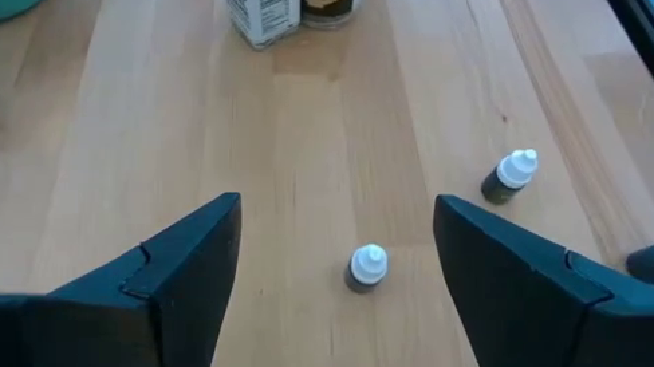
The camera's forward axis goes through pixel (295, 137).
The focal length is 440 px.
**Question:** Measured from the camera, what are the coordinates of the small dark bottle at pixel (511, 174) along x right, y down, z forward? Please use millimeters.
**Answer:** (120, 21, 241)

